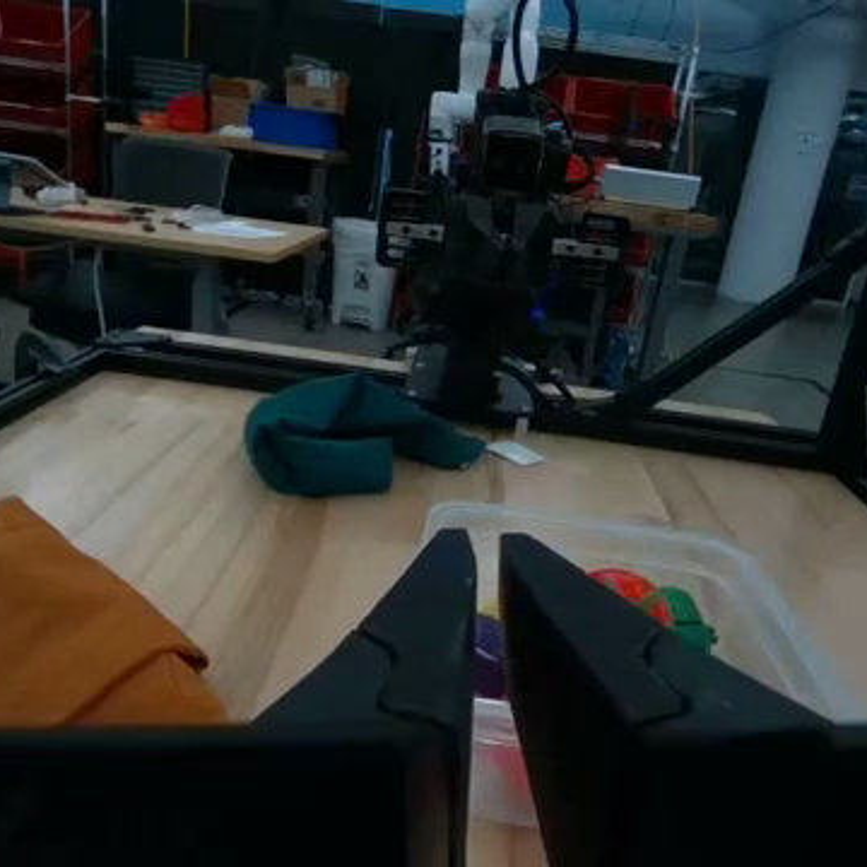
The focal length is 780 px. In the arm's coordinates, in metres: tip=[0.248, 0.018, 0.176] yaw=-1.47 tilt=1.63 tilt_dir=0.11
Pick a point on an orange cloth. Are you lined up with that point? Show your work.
Orange cloth: pixel (18, 639)
Going straight down, the gripper lands: below the image
Offset right in the image ~ -0.162 m
Offset up in the image ~ 0.194 m
Image right, in the arm's axes = (cos(yaw), sin(yaw)) = (cos(-1.47), sin(-1.47)) = (0.101, -0.995)
Image up, in the arm's axes = (-sin(yaw), cos(yaw)) = (0.995, 0.101)
Move = offset right * image right + offset up * image up = -0.162 * (0.101, -0.995) + 0.194 * (0.995, 0.101) = (0.177, 0.181) m
Goal = tip + move = (0.248, 0.018) + (0.177, 0.181) = (0.425, 0.199) m
Distance to move = sqrt(0.177**2 + 0.181**2) = 0.253 m
Lined up (within 0.02 m)? 0.253 >= 0.02, so no
